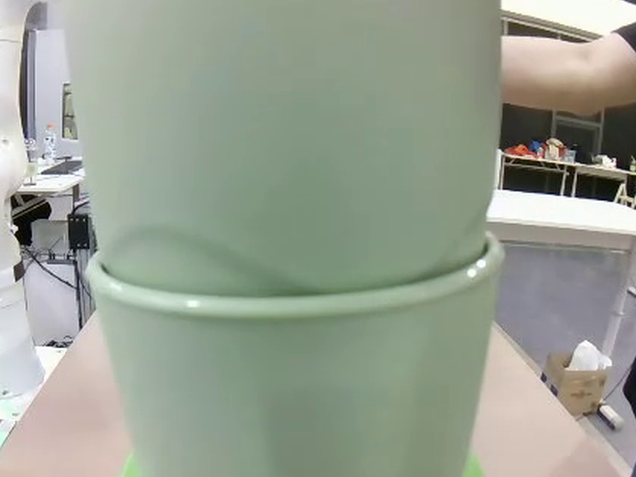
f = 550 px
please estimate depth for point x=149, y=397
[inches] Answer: 3.1 inches.
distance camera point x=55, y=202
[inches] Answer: 93.7 inches.
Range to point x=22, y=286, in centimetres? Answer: 75.1 centimetres.
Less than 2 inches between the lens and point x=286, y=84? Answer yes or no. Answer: No.
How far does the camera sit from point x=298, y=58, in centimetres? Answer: 6.3 centimetres.
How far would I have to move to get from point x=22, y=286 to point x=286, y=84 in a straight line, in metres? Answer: 0.827 metres.
